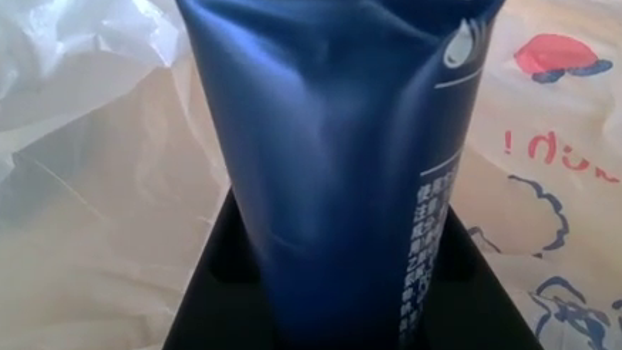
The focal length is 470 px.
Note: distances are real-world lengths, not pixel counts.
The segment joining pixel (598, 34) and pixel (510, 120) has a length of four centimetres.
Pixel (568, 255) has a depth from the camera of eighteen centimetres.
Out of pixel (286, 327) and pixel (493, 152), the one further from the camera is pixel (493, 152).
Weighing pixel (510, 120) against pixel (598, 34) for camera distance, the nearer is pixel (598, 34).
